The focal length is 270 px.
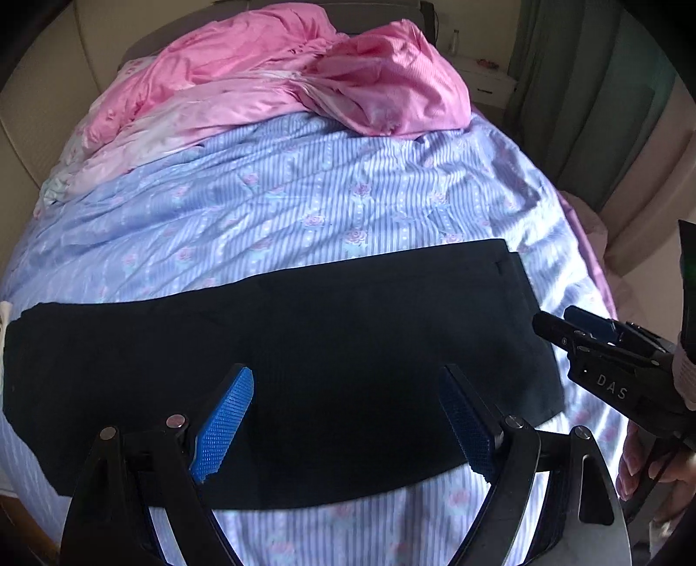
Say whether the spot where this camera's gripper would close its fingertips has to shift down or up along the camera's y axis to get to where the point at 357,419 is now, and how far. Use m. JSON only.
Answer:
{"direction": "down", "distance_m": 0.065}

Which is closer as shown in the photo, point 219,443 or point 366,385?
point 219,443

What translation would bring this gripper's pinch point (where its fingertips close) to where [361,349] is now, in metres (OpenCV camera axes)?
(0.015, 0.011, 0.095)

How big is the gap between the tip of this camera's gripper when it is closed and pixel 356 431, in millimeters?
100

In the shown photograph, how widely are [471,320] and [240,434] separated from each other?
23.4 cm

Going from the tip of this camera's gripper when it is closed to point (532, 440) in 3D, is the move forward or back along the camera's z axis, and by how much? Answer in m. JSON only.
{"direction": "back", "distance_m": 0.074}

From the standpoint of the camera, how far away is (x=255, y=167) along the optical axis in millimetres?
306

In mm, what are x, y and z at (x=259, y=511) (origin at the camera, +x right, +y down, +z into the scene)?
(-75, 190, 169)

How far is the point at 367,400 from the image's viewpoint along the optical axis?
8.11 inches

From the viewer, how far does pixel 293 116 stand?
36.9cm

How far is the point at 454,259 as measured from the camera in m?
0.258

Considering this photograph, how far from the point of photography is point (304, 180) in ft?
1.004

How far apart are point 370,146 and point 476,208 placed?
168 millimetres

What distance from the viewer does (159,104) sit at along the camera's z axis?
37.7 cm

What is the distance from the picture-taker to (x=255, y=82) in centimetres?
34.8

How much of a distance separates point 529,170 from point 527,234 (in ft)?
0.526

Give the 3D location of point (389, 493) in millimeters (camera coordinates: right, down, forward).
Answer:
(38, 165, 175)

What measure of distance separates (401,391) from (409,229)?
167 mm

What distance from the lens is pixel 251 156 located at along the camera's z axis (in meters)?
0.349

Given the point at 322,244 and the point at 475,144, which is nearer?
the point at 322,244

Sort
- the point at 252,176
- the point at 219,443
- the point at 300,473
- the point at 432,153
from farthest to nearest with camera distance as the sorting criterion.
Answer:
the point at 432,153
the point at 252,176
the point at 300,473
the point at 219,443

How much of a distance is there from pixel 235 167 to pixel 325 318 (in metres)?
0.270

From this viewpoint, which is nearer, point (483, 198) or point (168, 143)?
point (483, 198)

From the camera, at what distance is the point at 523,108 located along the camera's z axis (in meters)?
0.991

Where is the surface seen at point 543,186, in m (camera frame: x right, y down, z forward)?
(0.316, -0.174, 0.310)

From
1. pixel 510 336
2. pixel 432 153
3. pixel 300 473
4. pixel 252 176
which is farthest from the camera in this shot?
pixel 432 153

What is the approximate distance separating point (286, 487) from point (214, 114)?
524 mm
